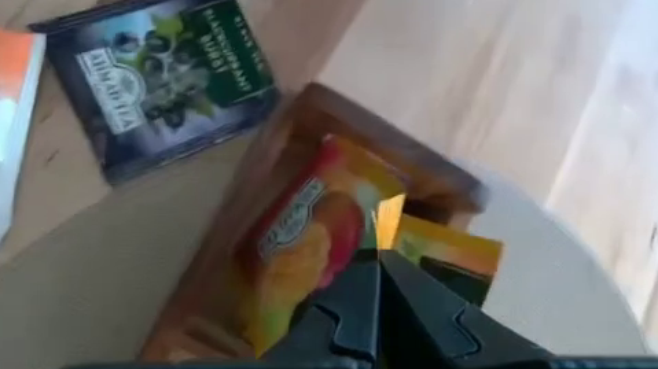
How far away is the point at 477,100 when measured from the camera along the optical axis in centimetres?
22.7

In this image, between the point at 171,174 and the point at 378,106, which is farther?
the point at 378,106

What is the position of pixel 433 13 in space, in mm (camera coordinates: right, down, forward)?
(53, -87, 225)

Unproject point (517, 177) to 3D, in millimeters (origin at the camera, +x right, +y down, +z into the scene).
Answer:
(98, -4, 229)

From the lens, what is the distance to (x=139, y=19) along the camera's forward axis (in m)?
0.18

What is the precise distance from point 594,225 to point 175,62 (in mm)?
229

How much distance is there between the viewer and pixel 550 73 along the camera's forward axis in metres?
0.24

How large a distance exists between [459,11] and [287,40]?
0.10 m

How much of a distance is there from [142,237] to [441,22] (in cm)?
17.3

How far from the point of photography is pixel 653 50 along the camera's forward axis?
0.27 metres

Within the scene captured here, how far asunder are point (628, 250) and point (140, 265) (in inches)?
10.02

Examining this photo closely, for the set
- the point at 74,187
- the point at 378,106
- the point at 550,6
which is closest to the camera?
the point at 74,187

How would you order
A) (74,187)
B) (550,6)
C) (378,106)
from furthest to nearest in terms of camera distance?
(550,6), (378,106), (74,187)

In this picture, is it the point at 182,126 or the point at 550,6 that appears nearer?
the point at 182,126

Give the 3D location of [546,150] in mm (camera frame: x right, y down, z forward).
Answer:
(118, -19, 237)

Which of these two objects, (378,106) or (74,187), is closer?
(74,187)

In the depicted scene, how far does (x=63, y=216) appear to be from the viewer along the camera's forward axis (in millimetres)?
164

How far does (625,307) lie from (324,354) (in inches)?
9.91

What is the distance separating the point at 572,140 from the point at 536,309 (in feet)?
0.31

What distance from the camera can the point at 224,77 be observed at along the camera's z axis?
7.29 inches

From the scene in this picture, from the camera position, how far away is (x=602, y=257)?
0.791 ft

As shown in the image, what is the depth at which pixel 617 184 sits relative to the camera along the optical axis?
0.25 metres

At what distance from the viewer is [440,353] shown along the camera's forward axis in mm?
60
